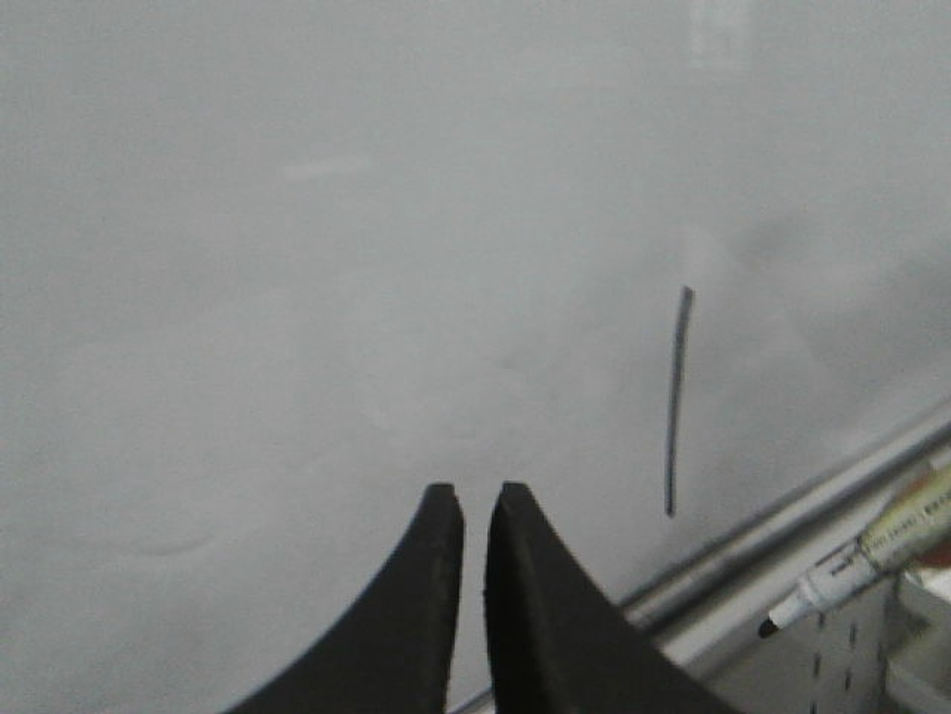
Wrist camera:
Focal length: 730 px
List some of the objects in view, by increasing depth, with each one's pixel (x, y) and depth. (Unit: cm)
- white glue tube: [914, 522], 22.5 cm
- thin dark gray stick: [687, 293], 28.3 cm

